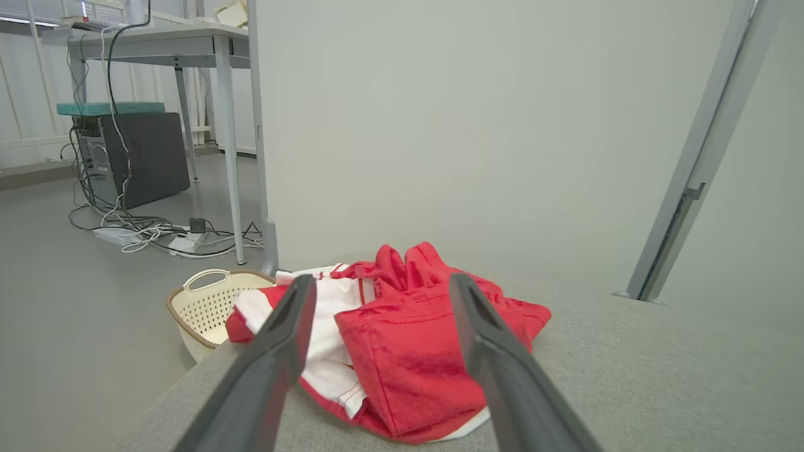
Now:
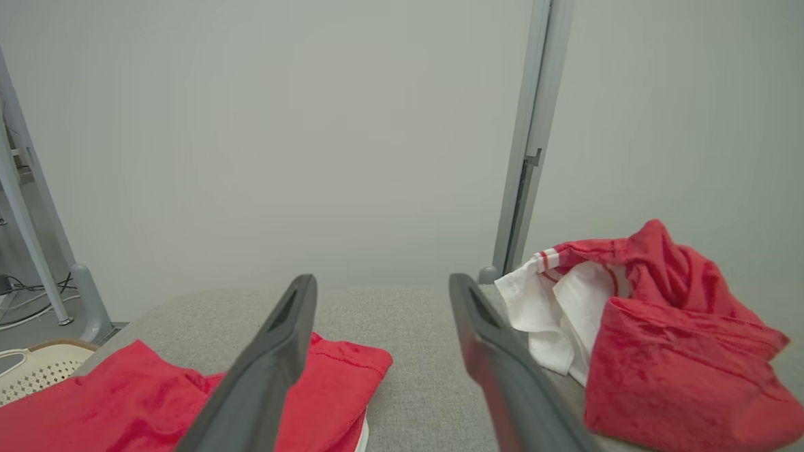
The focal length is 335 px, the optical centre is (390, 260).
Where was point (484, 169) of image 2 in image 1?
[637, 195]
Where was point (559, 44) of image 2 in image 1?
[743, 84]
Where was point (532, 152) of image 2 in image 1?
[694, 185]
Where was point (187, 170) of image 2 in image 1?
[369, 159]
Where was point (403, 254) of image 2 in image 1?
[534, 262]
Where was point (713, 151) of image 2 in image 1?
out of view
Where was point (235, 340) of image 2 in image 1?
hidden
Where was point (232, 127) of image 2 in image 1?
[412, 129]
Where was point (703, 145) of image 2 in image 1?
out of view
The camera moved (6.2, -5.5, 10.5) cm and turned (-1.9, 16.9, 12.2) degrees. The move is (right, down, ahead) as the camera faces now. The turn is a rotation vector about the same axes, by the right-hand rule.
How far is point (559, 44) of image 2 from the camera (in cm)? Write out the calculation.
Same point in image 1: (743, 84)
Lens distortion: too large to triangulate
Depth ≈ 57.2 cm
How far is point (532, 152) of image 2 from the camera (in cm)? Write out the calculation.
Same point in image 1: (694, 185)
Lens distortion: too large to triangulate
Depth ≈ 65.1 cm
